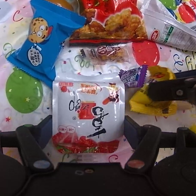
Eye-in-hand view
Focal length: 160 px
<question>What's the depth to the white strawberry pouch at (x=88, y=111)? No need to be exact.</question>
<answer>About 14 cm.</answer>
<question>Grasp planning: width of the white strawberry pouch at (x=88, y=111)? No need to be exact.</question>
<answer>Something like 7 cm.</answer>
